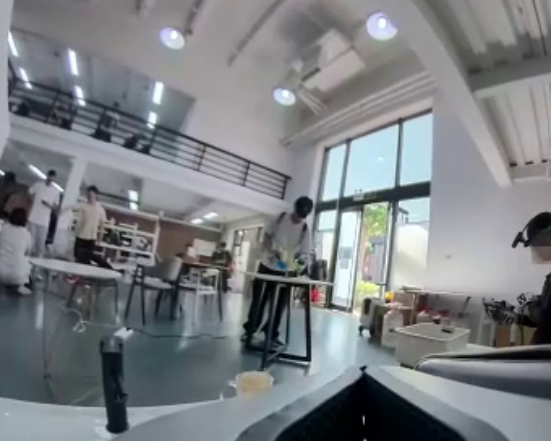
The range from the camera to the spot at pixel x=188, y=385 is 1.44 meters.
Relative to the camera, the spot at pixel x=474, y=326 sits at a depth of 2.19 meters.
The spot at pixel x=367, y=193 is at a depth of 5.11 meters.
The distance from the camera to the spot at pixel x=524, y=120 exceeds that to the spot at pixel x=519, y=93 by 0.23 meters.
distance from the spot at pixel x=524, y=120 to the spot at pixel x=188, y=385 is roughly 3.73 meters
